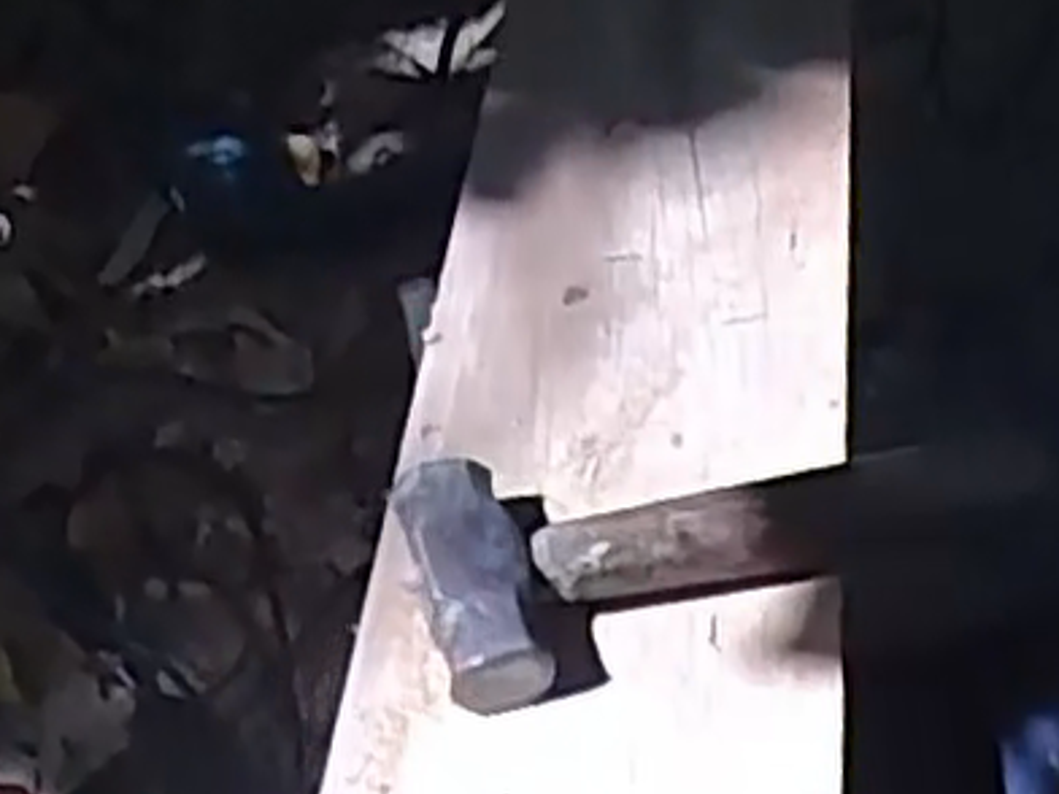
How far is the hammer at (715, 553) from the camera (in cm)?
65.2
